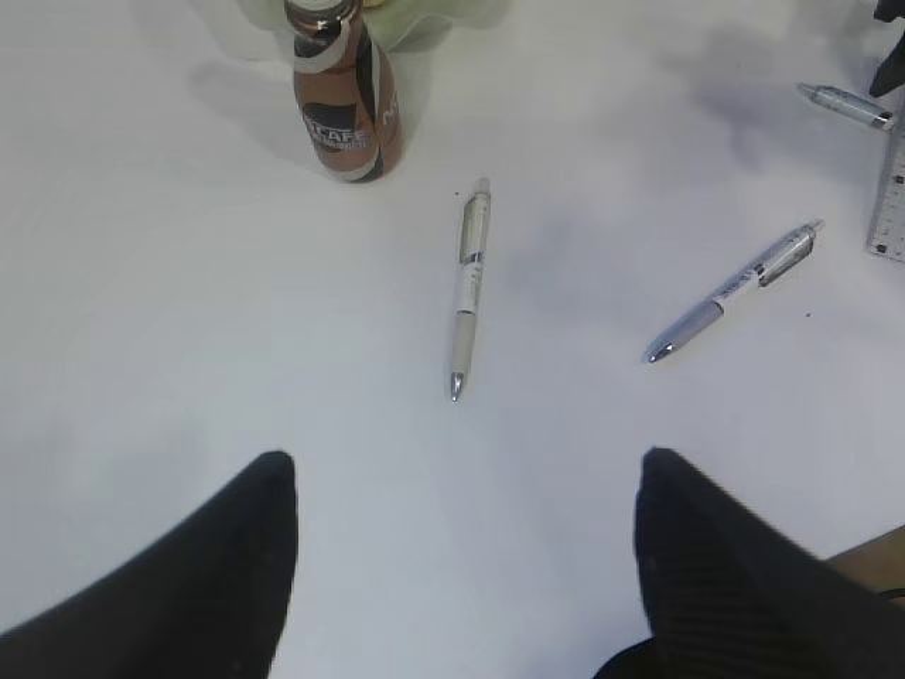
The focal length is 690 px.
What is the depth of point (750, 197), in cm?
45.5
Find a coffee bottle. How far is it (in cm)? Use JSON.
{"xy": [344, 98], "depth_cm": 37.5}
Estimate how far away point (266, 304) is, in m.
0.434
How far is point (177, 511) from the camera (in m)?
0.397
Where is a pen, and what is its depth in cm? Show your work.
Pixel: (470, 279)
Edges: (455, 401), (480, 180)
Span in pixels = √((480 - 455)² + (401 - 180)²) = 222 px
Real span ≈ 14.8 cm
Depth = focal length × real span / span in pixels = 690 × 14.8 / 222 = 46.0 cm
